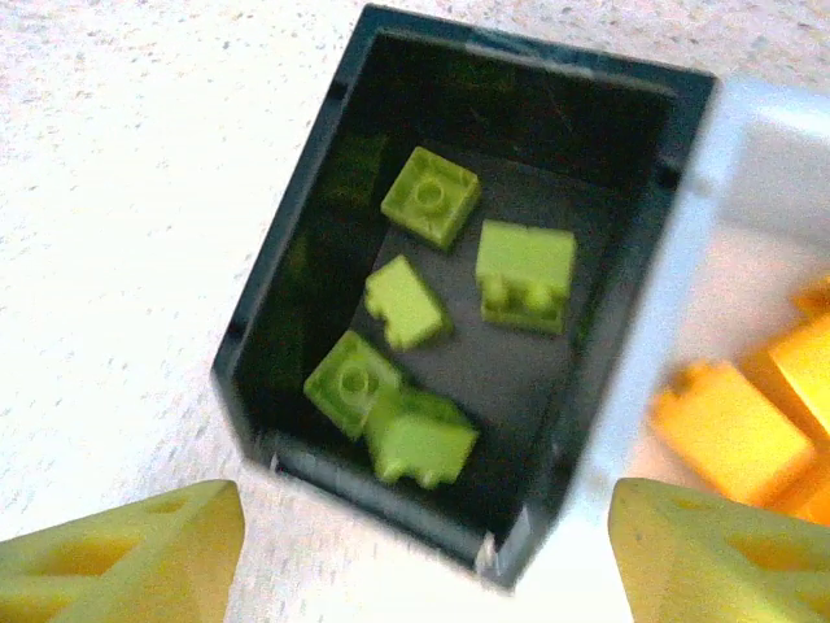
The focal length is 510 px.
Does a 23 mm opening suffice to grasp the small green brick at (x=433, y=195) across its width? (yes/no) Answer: No
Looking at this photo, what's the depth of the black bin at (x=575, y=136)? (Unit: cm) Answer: It's roughly 18.9 cm from the lens.
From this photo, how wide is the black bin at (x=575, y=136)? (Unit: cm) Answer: Approximately 11.9 cm.
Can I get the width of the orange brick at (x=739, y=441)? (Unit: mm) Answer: Close to 33 mm.
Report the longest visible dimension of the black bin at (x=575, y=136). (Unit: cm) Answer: About 17.3 cm, I think.
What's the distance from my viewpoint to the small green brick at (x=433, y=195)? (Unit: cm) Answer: The small green brick at (x=433, y=195) sits about 22.2 cm away.
